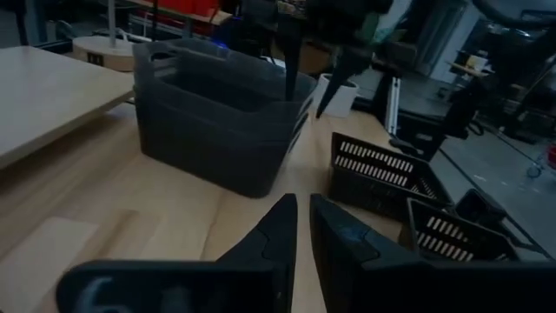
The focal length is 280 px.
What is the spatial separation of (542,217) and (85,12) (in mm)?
5490

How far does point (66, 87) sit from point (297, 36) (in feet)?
1.019

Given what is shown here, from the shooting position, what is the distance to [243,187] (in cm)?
33.9

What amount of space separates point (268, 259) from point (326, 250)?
2.9 cm

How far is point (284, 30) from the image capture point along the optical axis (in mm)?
285

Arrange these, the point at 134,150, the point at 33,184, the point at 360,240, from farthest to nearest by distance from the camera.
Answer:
the point at 134,150, the point at 33,184, the point at 360,240

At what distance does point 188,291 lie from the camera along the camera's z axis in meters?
0.034

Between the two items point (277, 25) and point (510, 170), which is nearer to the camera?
point (277, 25)

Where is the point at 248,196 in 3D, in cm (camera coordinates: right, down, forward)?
(-3.8, 4.5, 34.7)

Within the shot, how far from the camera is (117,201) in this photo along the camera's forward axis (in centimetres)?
28.4

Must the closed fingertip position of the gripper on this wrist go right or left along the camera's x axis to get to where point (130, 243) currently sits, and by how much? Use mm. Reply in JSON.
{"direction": "left", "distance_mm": 143}

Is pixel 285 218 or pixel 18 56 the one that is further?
pixel 18 56

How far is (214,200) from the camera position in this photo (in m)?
0.326

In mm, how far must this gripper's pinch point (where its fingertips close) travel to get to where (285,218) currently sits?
30

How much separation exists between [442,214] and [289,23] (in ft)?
0.883

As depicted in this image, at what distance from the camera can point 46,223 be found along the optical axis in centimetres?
24.2

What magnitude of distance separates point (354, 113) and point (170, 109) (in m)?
0.547

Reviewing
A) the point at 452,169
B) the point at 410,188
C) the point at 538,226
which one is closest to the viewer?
the point at 410,188

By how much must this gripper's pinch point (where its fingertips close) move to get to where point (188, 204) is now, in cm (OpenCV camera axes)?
(-11.1, 3.1, 19.8)

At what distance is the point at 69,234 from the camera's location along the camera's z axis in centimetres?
23.9

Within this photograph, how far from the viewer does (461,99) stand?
749 millimetres

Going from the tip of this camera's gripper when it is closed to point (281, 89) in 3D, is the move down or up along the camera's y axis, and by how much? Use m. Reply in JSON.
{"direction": "up", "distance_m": 0.114}

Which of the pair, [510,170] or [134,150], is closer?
[134,150]

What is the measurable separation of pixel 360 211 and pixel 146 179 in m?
0.270

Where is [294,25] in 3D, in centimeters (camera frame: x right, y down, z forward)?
(1.5, -13.4, 28.1)

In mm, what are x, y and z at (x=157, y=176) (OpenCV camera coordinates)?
(-145, 20, 333)

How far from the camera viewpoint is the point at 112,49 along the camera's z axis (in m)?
0.588
